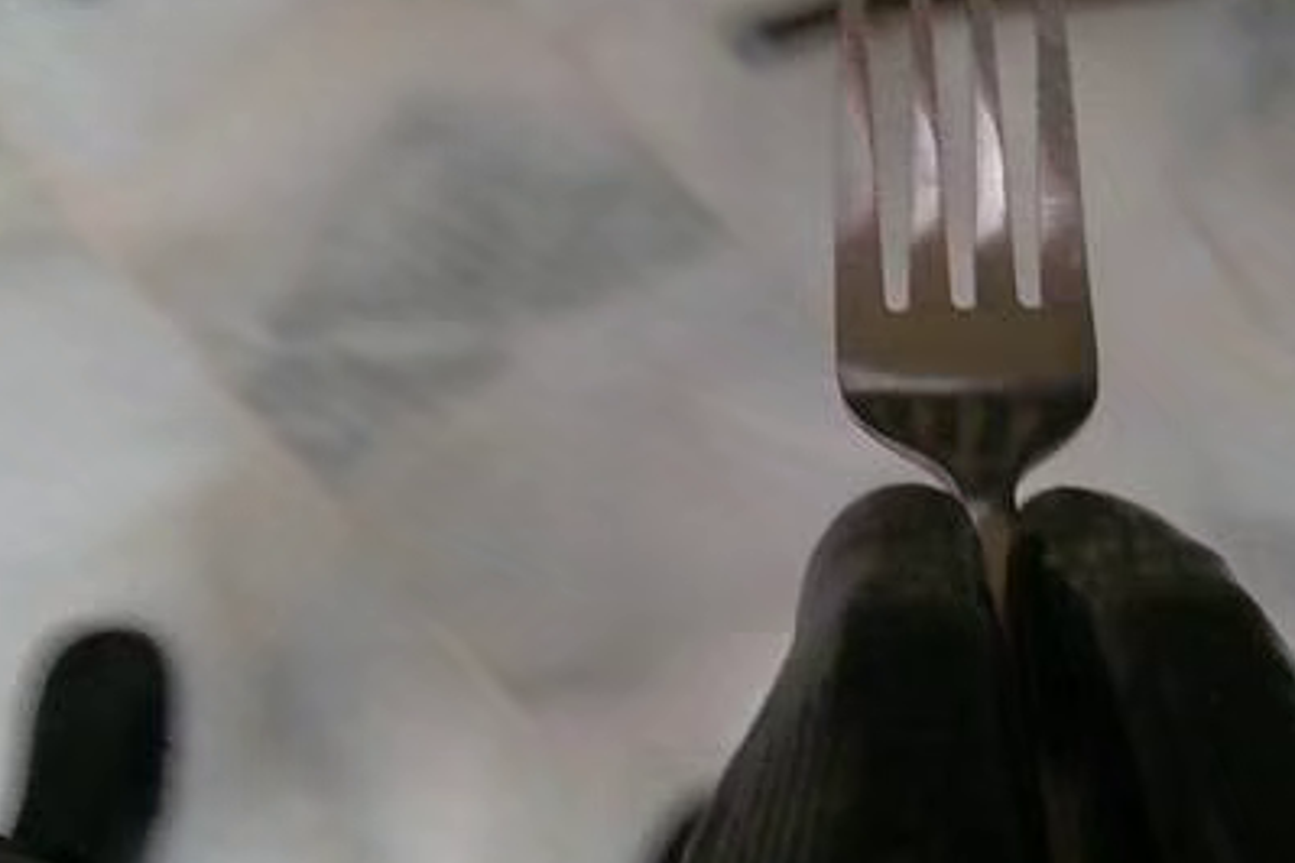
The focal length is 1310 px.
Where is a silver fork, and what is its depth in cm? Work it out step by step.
Pixel: (972, 387)
Edges: (835, 283), (1084, 273)
Size in pixels = √((1084 − 835)² + (283 − 273)²) = 249 px
Physical size ≈ 2.2 cm
Distance = focal length × physical size ÷ size in pixels = 1310 × 2.2 ÷ 249 = 11.6 cm
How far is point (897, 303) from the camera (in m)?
0.112
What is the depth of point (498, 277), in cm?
70.2
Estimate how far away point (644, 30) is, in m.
0.742
